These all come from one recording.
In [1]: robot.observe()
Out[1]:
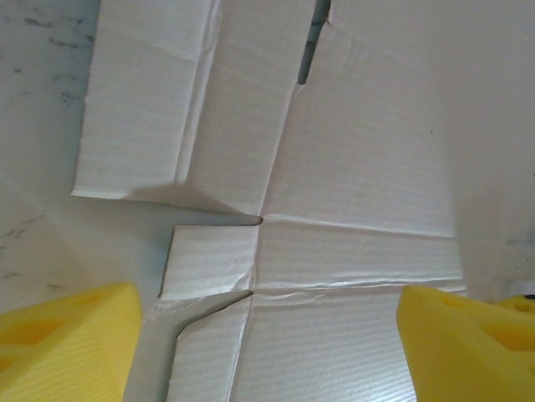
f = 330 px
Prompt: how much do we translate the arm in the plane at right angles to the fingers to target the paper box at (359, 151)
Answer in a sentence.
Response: To point right at the paper box at (359, 151), I need to shift 0.034 m to the right and 0.026 m up.

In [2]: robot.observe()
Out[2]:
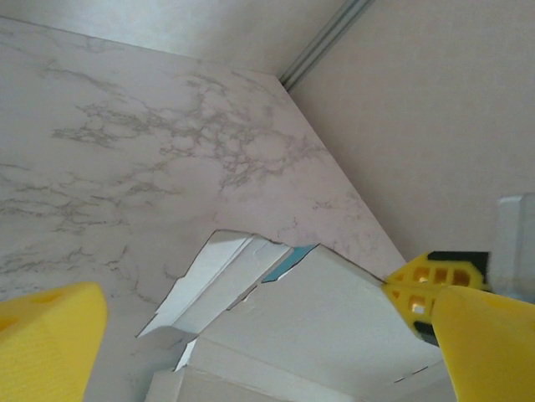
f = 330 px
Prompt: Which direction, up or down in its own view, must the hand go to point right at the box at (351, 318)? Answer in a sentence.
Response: In this camera frame, the fingers aim at the box at (351, 318) once they move down.

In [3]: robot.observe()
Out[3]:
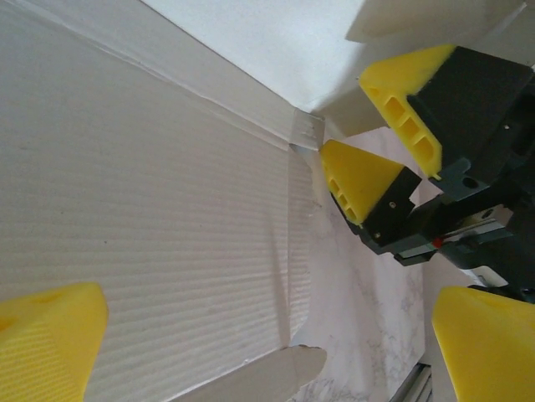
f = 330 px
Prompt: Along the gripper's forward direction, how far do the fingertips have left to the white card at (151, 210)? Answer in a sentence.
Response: The fingertips would come level with the white card at (151, 210) after a forward move of 0.040 m.

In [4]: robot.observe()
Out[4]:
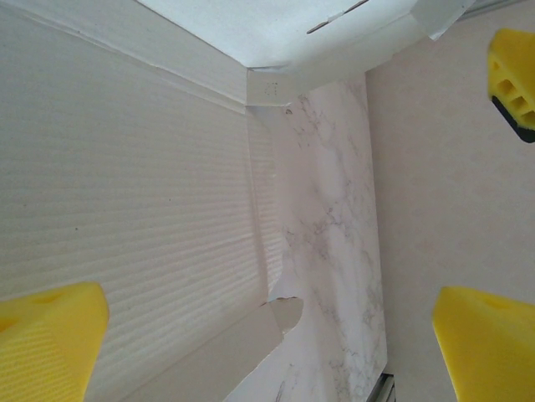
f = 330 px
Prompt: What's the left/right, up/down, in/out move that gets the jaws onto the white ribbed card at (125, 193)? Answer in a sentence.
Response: Expressed in the hand's own frame, the displacement to the white ribbed card at (125, 193) is 0.056 m to the left, 0.012 m up and 0.042 m forward.

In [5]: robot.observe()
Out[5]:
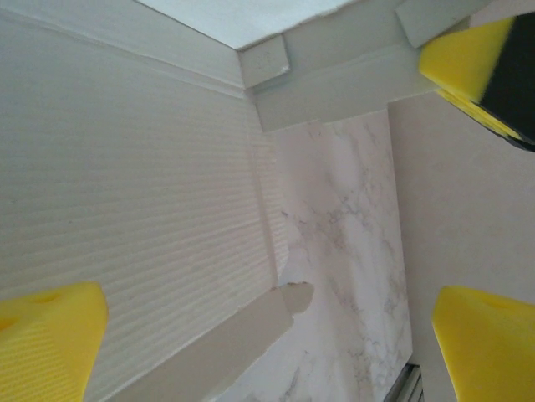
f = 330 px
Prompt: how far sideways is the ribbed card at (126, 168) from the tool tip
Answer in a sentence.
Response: Lining my fingers up with the ribbed card at (126, 168) takes a sideways move of 0.058 m to the left.

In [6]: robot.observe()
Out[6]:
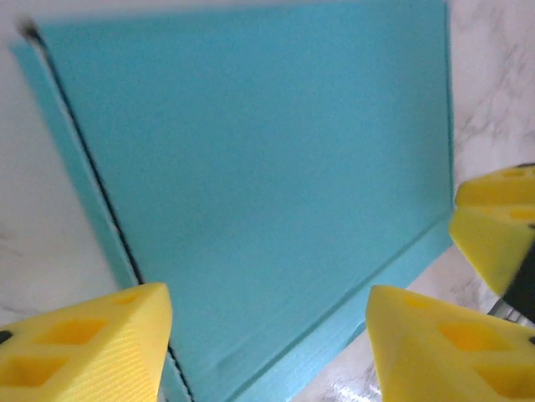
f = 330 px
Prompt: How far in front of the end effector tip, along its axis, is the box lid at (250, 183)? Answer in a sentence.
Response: Moving straight along its axis, the tool tip reaches the level of the box lid at (250, 183) after 0.055 m.

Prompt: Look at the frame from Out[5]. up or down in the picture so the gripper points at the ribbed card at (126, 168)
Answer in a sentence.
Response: To point right at the ribbed card at (126, 168), the image-frame shift for the gripper is up.

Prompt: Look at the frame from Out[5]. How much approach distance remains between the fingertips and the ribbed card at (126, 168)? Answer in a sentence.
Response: Moving straight along its axis, the tool tip reaches the level of the ribbed card at (126, 168) after 0.051 m.

